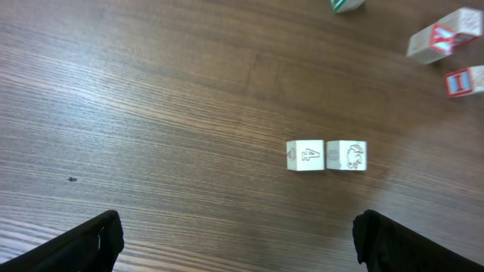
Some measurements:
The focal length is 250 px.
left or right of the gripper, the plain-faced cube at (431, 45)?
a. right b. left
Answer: a.
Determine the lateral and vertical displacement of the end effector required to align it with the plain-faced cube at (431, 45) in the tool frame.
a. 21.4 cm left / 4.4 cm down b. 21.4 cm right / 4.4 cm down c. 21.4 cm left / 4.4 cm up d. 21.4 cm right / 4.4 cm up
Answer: d.
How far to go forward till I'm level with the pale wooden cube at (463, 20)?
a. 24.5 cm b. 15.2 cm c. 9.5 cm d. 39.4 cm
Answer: a.
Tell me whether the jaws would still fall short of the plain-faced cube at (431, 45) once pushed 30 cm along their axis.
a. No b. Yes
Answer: a.
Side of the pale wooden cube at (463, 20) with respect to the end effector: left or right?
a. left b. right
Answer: b.
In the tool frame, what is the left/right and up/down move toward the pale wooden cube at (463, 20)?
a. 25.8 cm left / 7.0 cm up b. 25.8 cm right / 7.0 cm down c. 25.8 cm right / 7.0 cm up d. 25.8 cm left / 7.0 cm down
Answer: c.
